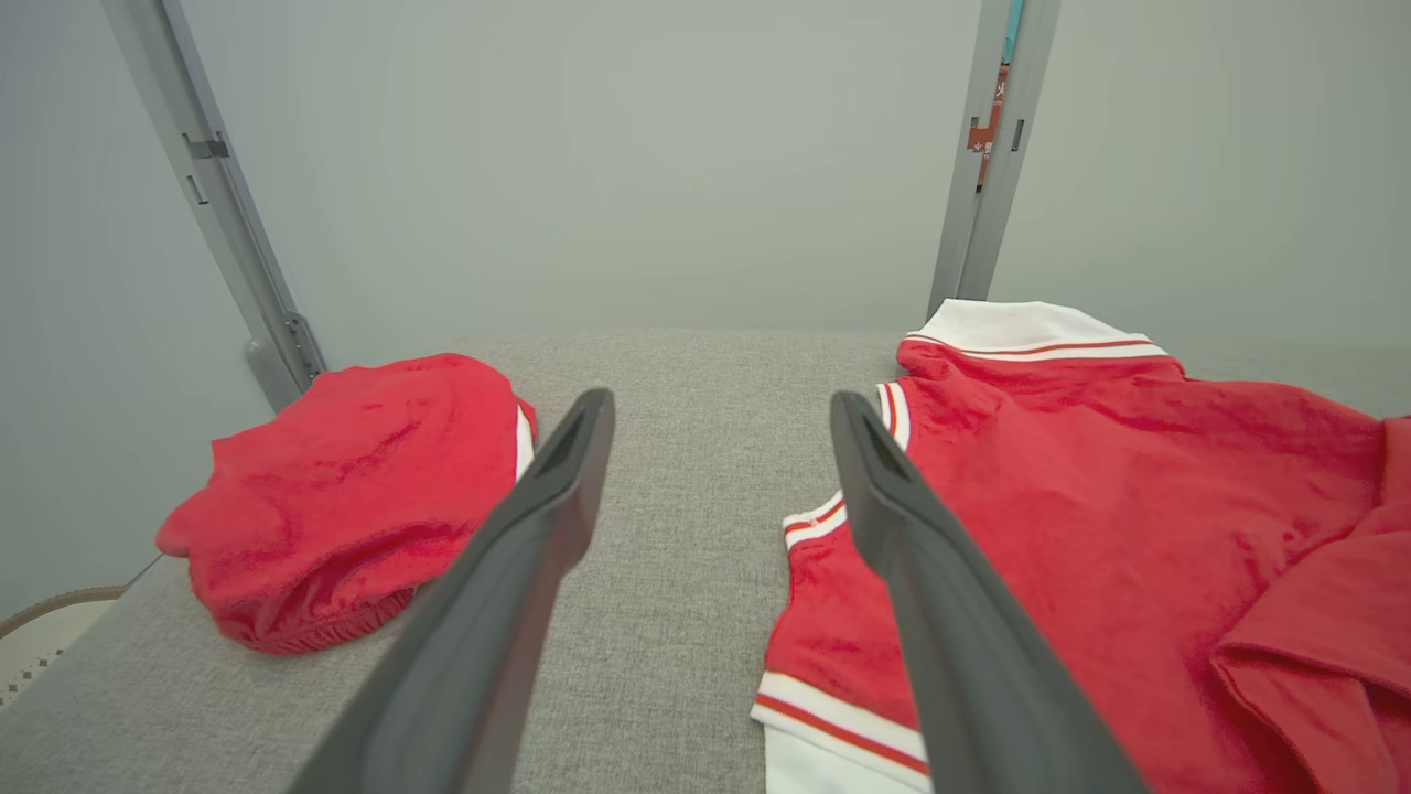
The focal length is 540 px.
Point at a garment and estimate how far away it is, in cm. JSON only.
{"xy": [349, 494], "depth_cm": 23.2}
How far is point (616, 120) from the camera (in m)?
0.639
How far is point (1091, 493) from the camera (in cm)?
22.8
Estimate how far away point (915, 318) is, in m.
0.726
